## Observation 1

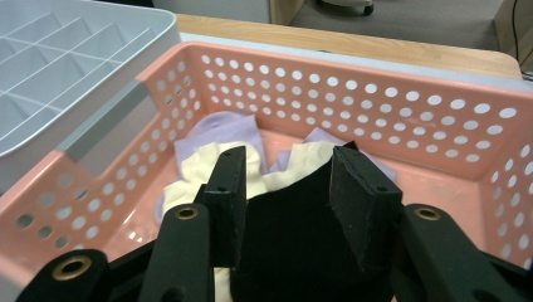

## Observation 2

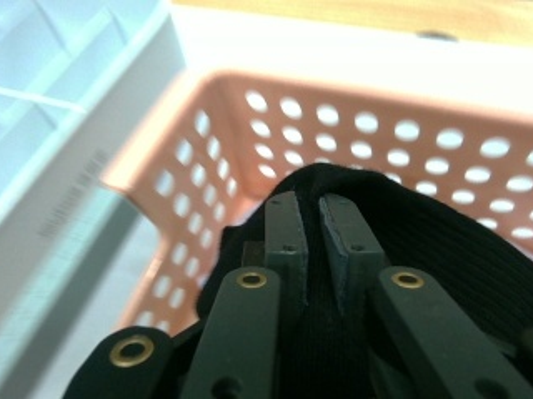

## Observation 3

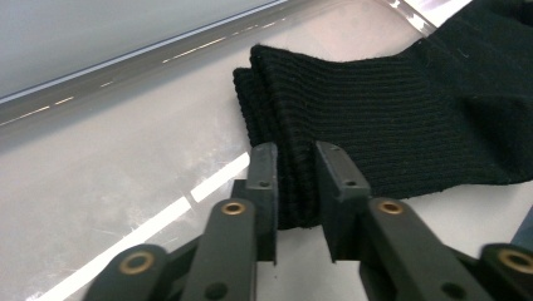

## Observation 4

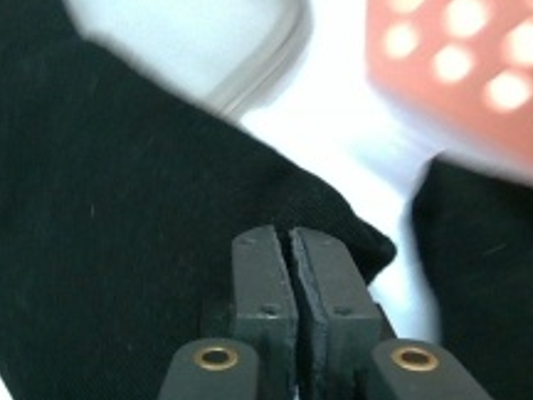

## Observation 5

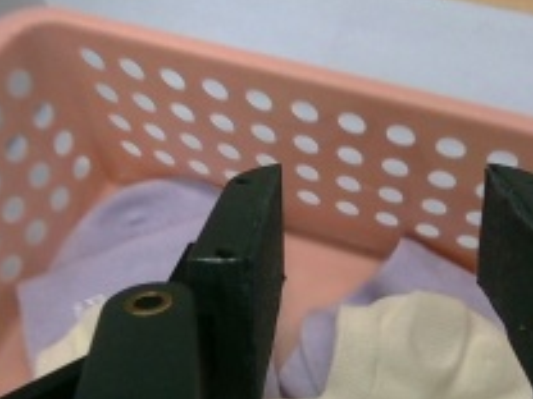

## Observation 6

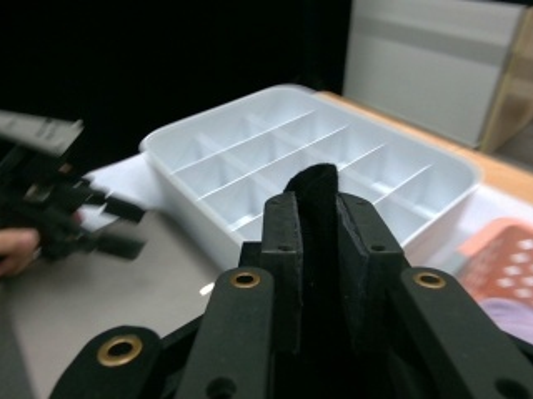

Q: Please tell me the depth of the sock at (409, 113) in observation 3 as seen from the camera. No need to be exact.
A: ~13 cm
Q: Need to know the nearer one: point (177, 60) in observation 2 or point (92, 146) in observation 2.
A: point (92, 146) in observation 2
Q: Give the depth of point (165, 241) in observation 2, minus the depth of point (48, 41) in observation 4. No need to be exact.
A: -3 cm
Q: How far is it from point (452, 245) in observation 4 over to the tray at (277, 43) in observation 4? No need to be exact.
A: ~8 cm
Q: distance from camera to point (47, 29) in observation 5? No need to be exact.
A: ~18 cm
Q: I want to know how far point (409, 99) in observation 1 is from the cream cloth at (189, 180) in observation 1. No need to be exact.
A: ~18 cm
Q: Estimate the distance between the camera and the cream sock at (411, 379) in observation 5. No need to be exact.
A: ~16 cm
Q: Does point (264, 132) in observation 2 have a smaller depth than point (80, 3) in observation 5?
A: yes
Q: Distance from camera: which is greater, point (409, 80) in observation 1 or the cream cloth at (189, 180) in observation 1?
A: the cream cloth at (189, 180) in observation 1
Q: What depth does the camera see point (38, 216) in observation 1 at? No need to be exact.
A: ~17 cm
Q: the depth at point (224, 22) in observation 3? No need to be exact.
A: ~15 cm
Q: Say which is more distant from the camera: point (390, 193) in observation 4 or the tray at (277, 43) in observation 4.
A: the tray at (277, 43) in observation 4
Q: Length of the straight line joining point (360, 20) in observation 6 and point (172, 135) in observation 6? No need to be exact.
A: ~139 cm
